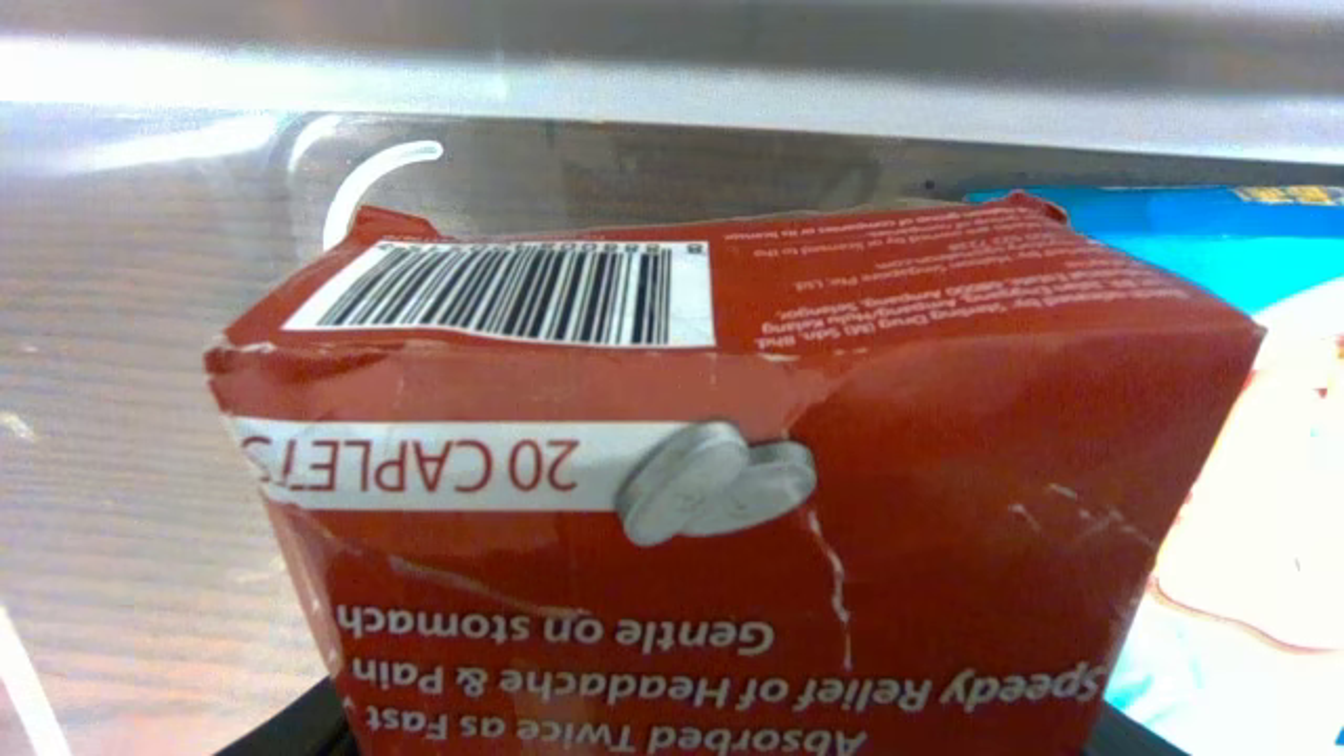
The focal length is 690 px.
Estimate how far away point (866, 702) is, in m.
0.057
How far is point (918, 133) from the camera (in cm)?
11.7
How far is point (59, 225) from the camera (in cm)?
12.5
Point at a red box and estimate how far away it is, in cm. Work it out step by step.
Position in the image: (988, 374)
Endpoints: (259, 475), (1195, 475)
Size in pixels = 1195 - 259 = 936 px
True size ≈ 7.1 cm
Distance = focal length × true size / size in pixels = 690 × 7.1 / 936 = 5.2 cm
